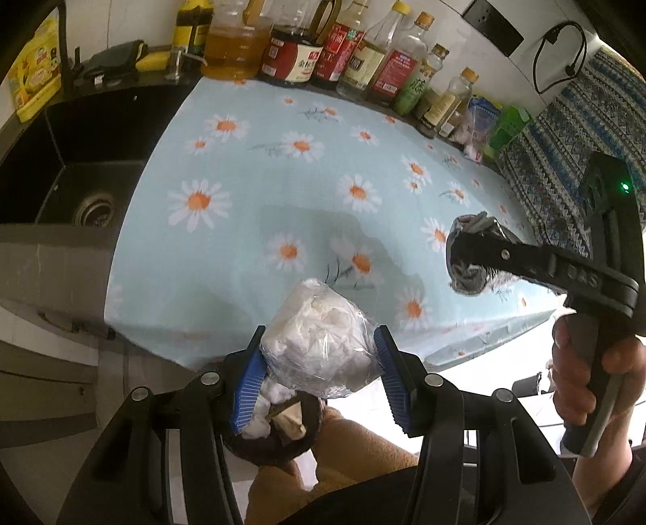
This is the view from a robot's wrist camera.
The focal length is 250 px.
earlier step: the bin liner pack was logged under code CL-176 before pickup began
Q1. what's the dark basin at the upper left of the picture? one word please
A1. sink

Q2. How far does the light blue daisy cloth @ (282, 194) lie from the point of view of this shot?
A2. The range from the camera to the light blue daisy cloth @ (282, 194) is 256 millimetres.

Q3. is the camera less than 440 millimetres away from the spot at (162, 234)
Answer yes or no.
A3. yes

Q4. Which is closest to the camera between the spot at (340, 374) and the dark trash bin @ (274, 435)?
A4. Weighing the spot at (340, 374) against the dark trash bin @ (274, 435) for camera distance, the nearer is the spot at (340, 374).

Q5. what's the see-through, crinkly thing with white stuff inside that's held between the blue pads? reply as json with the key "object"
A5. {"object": "plastic bag"}

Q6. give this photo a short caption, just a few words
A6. gripper holding a plastic bag in a kitchen

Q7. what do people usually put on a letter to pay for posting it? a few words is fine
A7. a postage stamp

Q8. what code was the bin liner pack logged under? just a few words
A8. code CL-176

